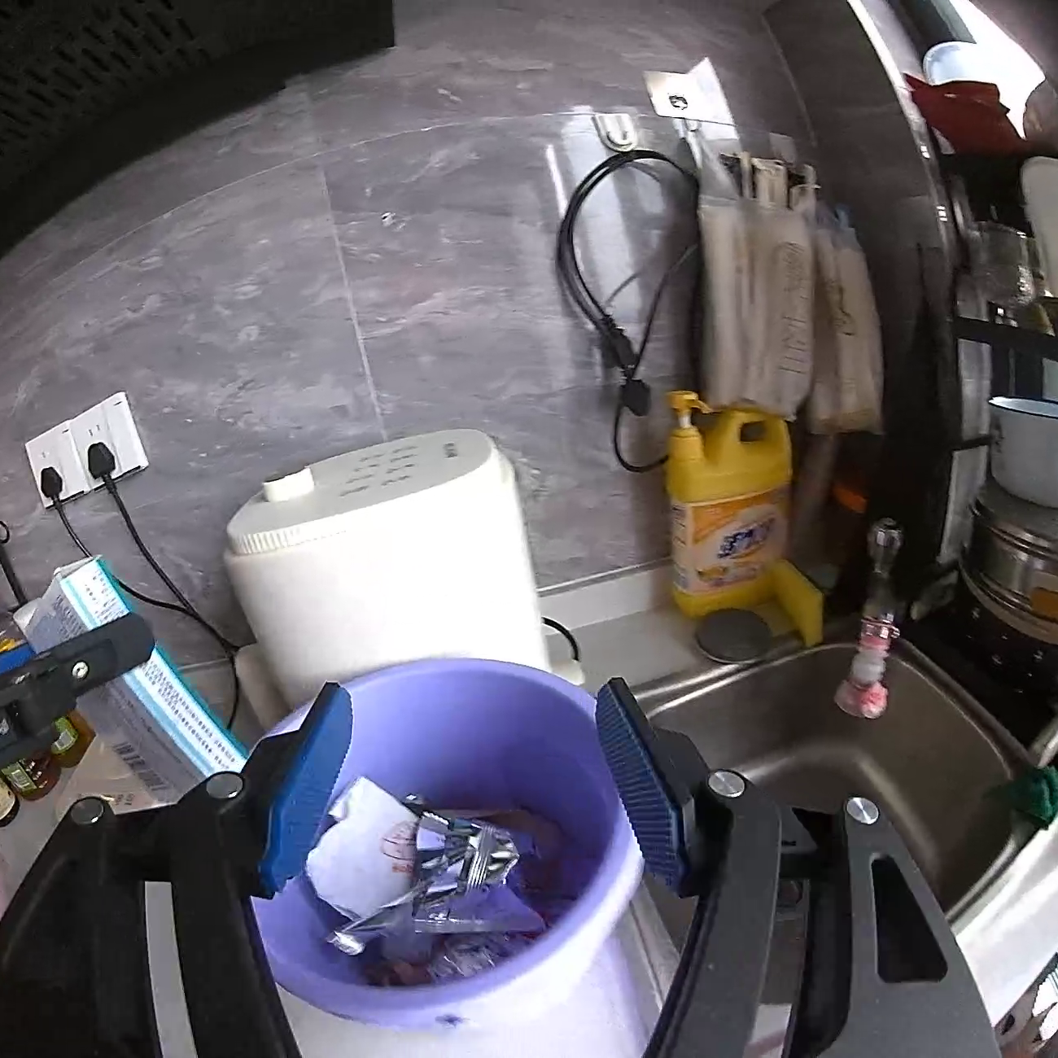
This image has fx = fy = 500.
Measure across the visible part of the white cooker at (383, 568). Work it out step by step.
Actual size ~ 18.8 cm
Opposite edges: (235, 594), (527, 544)
Size in pixels = sqrt((527 - 235)**2 + (594 - 544)**2) = 296 px
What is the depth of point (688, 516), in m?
0.456
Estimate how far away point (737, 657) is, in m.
0.435
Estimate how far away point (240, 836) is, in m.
0.062
